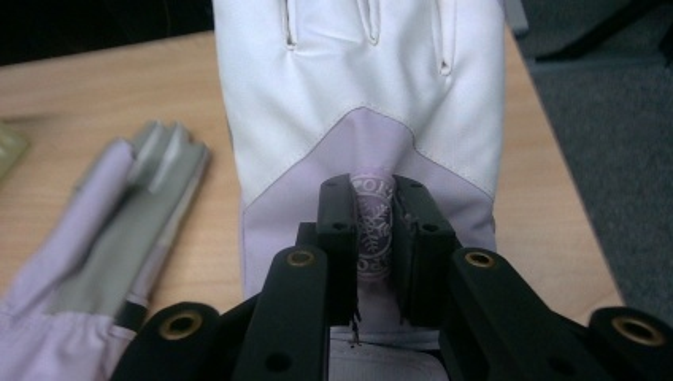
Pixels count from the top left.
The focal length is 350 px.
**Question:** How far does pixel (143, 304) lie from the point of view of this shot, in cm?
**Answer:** 22.8 cm

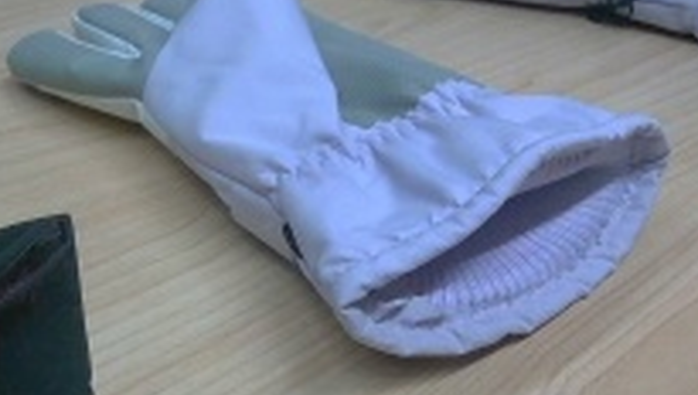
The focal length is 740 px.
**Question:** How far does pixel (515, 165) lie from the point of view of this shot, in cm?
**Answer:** 17.5 cm

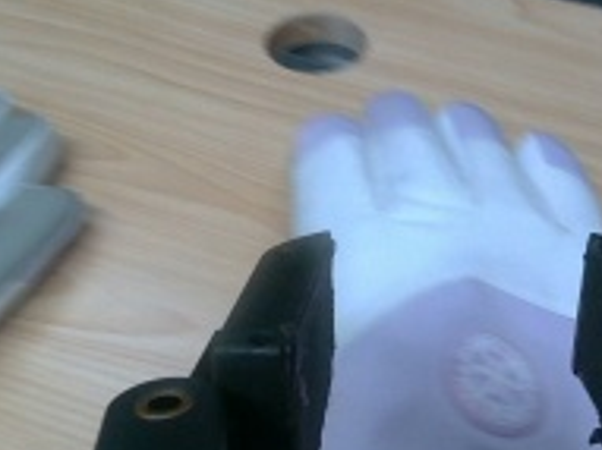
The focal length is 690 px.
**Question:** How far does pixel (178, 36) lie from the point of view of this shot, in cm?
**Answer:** 35.1 cm

